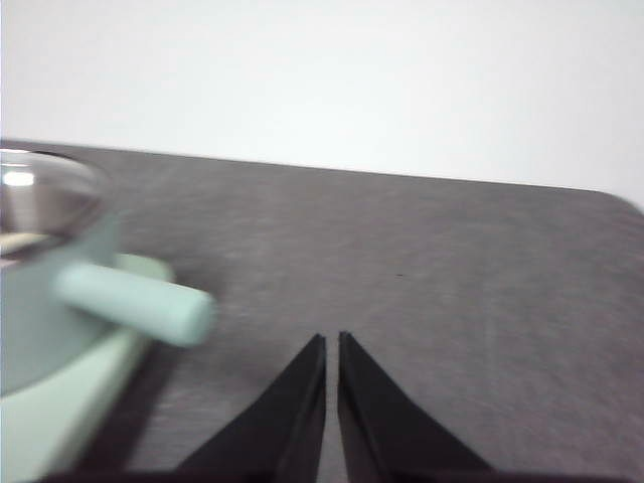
What's the minimum gripper opening that fits around the handle at (136,302), in meters? A rough figure will do. Answer: 0.03 meters
How long is the handle at (136,302) from one end to the other, in meters? A rough figure will do. Answer: 0.09 meters
